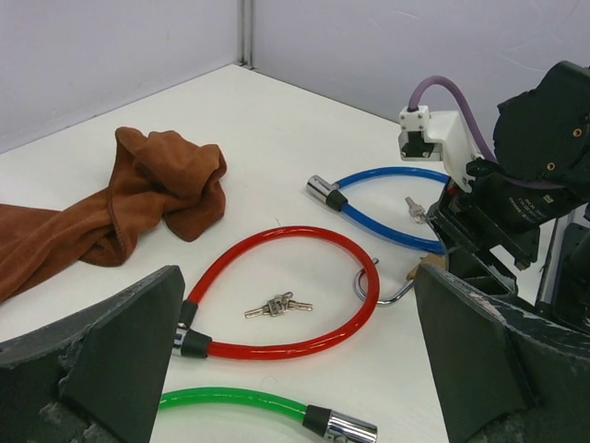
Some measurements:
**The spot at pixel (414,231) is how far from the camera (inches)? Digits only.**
20.4

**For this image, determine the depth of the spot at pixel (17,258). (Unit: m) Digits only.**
0.406

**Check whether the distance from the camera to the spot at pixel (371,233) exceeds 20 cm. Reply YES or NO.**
YES

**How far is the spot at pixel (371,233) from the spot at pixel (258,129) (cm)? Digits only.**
29.4

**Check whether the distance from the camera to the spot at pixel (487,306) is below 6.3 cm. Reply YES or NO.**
NO

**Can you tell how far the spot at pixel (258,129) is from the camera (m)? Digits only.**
0.685

